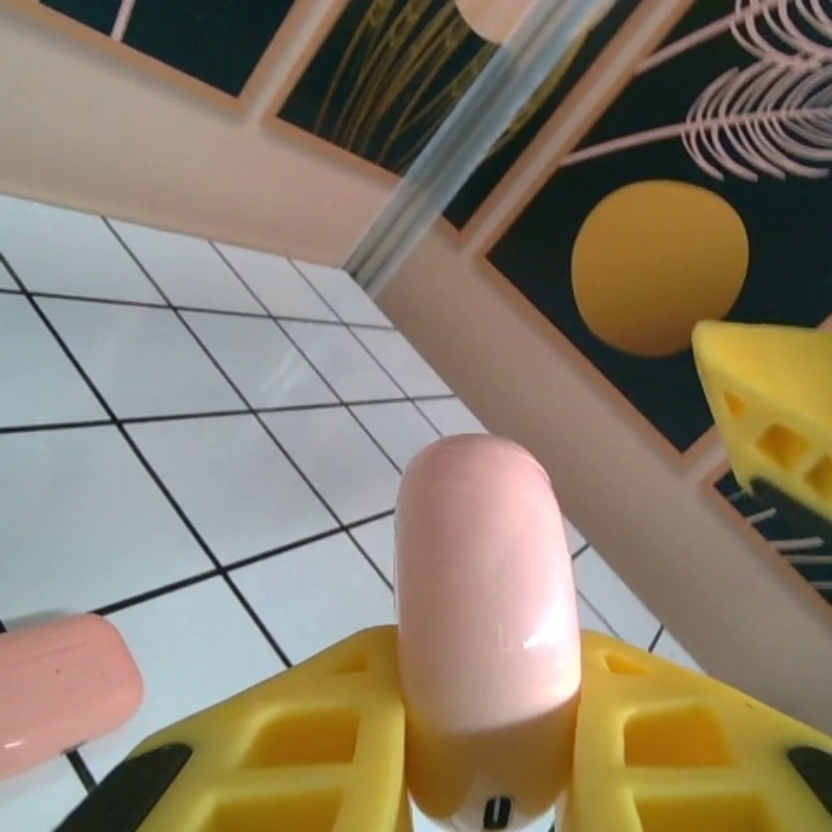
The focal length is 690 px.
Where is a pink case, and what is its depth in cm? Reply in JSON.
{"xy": [25, 694], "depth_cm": 21.5}
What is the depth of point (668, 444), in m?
0.702
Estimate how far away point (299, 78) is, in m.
0.570
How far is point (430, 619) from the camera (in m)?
0.070
